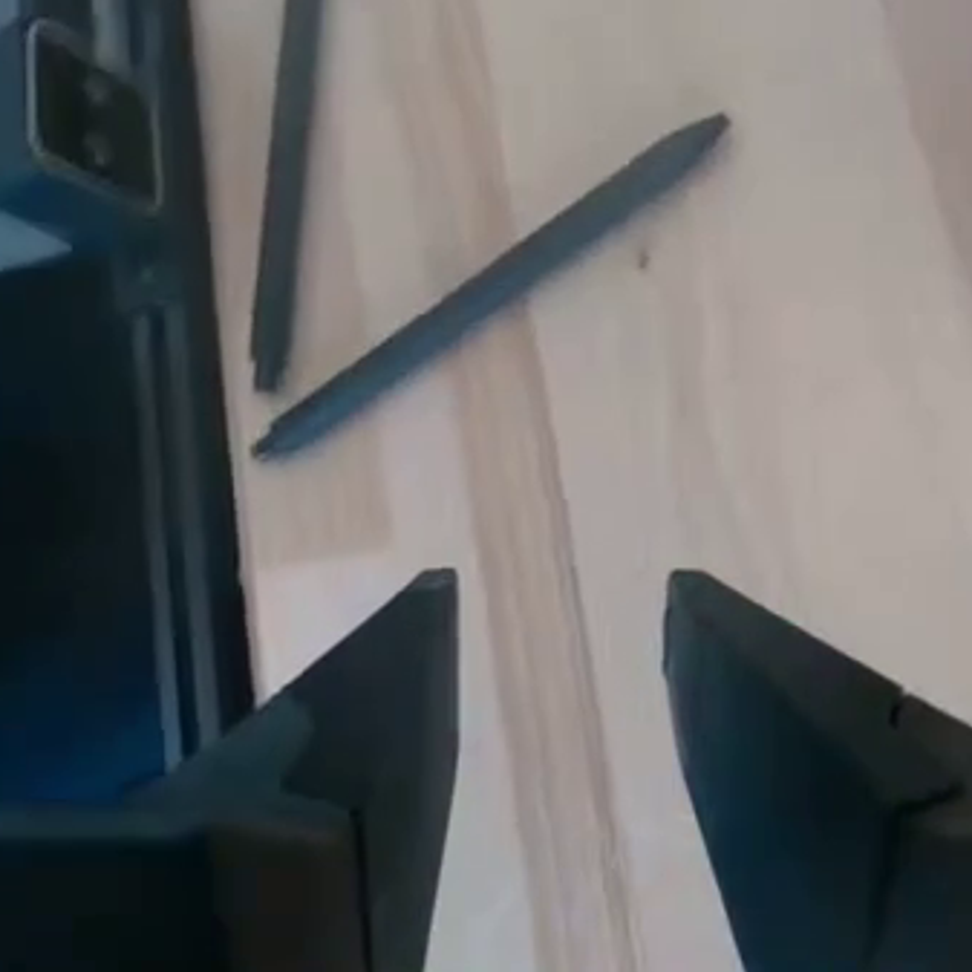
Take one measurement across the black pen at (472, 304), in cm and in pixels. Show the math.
True size: about 14.8 cm
Opposite edges: (261, 457), (726, 121)
Apparent size = sqrt((726 - 261)^2 + (457 - 121)^2) = 574 px
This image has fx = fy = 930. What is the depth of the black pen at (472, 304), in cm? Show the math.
Depth = focal length * true size / apparent size = 930 * 14.8 / 574 = 24.0 cm
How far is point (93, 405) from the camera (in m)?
0.289
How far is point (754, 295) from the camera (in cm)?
21.4
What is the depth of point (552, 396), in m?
0.230
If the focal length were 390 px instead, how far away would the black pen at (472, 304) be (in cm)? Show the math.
Depth = focal length * true size / apparent size = 390 * 14.8 / 574 = 10.1 cm
